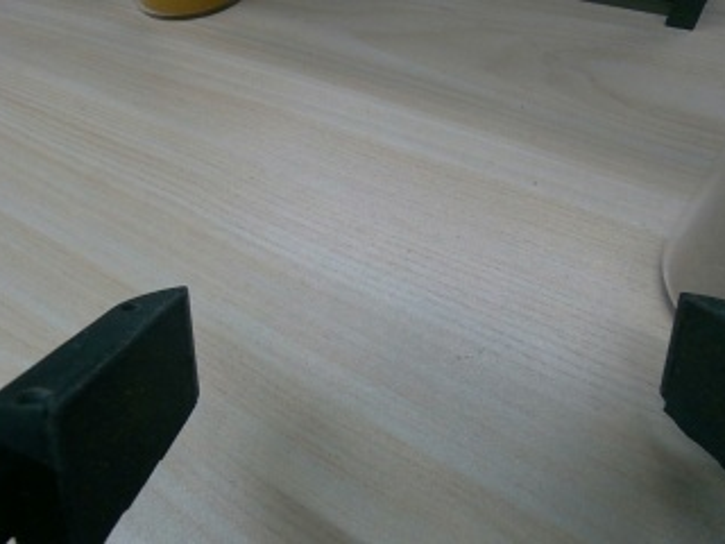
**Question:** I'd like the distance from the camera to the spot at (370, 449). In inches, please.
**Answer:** 4.2

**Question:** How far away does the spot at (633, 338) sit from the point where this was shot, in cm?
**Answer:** 11.2

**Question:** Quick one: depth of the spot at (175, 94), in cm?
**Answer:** 19.3

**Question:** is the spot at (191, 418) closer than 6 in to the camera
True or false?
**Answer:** true

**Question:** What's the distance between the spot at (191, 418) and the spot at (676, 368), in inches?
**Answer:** 3.9

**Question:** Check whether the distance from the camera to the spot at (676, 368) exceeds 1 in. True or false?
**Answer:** true

